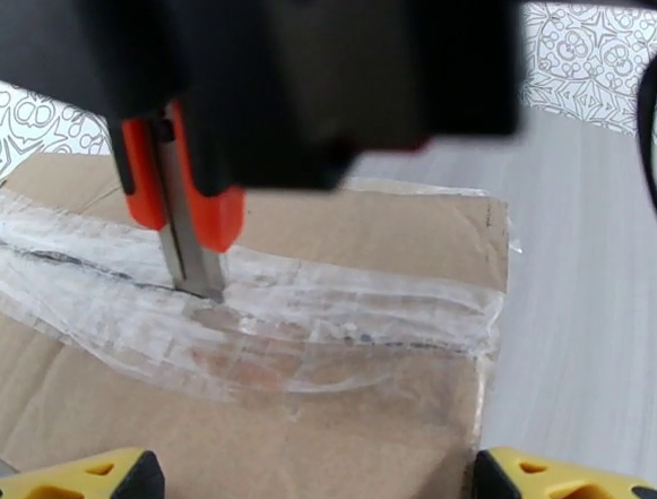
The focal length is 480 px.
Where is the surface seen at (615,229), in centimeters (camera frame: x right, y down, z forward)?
(26.3, -1.8, 37.5)

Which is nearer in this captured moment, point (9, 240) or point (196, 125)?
point (196, 125)

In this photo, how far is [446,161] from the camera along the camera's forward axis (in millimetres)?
457

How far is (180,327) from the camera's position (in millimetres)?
130

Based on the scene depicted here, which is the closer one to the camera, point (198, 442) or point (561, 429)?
point (198, 442)

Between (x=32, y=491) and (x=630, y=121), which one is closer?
(x=32, y=491)

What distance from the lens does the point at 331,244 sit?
154 mm

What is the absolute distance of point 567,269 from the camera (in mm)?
345

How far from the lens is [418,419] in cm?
10.9

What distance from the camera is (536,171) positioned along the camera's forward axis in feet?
1.45

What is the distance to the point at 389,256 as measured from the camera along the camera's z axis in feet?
0.49

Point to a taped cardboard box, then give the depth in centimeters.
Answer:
(307, 463), 10.1 centimeters

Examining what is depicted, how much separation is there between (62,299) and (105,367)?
0.04 m

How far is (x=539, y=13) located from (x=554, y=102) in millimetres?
128

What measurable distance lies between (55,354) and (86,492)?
73 millimetres

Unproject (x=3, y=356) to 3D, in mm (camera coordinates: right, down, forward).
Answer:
(-105, 35, 123)

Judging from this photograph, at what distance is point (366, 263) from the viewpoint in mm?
147
